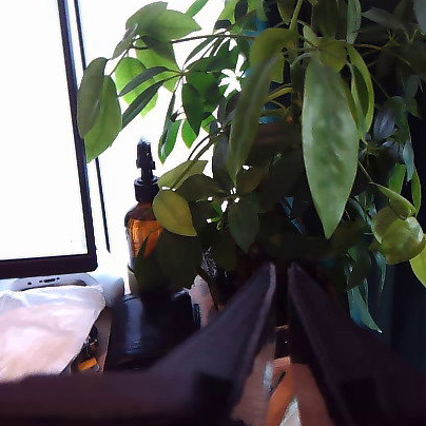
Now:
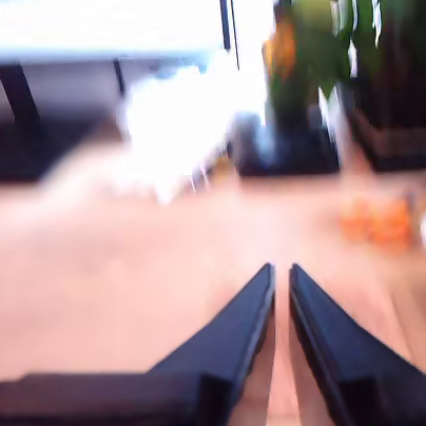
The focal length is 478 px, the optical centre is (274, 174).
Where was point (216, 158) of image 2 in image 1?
[80, 349]
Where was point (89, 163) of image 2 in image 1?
out of view
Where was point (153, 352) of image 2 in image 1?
out of view
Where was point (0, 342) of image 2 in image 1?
out of view
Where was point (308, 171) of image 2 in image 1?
hidden
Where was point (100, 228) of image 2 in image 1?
out of view
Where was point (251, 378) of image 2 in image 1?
on the gripper
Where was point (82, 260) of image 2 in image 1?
out of view
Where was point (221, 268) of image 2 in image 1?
out of view
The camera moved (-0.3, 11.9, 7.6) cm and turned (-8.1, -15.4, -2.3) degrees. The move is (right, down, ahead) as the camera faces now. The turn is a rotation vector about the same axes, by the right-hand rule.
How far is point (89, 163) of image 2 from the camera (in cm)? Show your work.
In image 1: out of view, so can't triangulate
Estimated depth ≈ 48.6 cm
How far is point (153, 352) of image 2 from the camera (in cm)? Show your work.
In image 1: out of view, so can't triangulate
Estimated depth ≈ 27.3 cm
